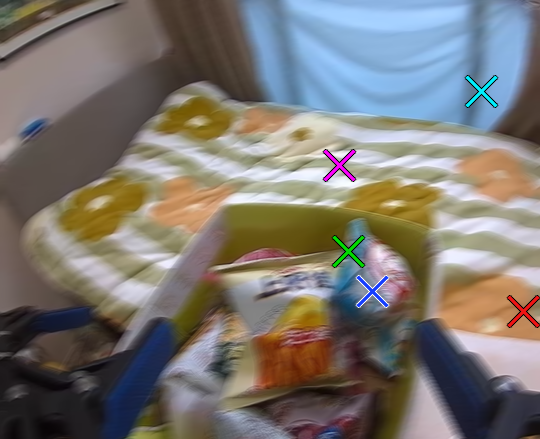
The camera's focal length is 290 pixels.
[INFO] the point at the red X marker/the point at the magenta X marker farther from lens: The point at the magenta X marker
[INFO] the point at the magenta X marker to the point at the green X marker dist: 71.0 cm
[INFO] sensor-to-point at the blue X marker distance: 20.5 cm
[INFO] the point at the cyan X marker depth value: 98.7 cm
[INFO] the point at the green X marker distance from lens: 24.4 cm
